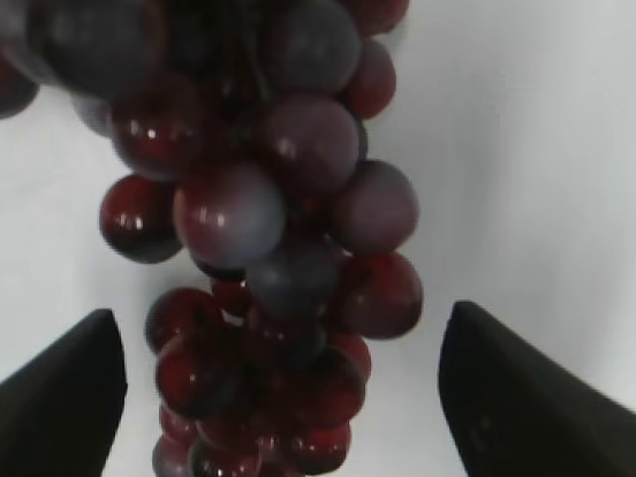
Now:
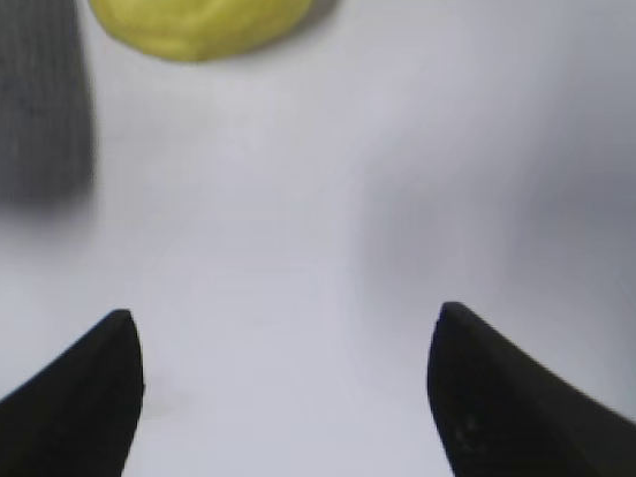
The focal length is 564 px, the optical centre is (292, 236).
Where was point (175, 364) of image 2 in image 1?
out of view
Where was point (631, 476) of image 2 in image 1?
on the gripper
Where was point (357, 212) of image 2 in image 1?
out of view
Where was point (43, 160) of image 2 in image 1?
out of view
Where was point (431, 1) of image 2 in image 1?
out of view
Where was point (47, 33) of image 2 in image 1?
out of view
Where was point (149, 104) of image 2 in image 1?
out of view
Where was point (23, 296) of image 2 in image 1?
out of view
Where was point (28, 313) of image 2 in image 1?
out of view
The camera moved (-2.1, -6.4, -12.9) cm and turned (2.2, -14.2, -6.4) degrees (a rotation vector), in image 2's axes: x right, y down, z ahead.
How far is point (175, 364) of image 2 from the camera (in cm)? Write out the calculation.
Match in image 1: out of view, so can't triangulate
Estimated depth ~ 29.0 cm
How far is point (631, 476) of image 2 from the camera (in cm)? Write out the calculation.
Match in image 1: it moves with the camera, so can't triangulate
Estimated depth ~ 6.3 cm
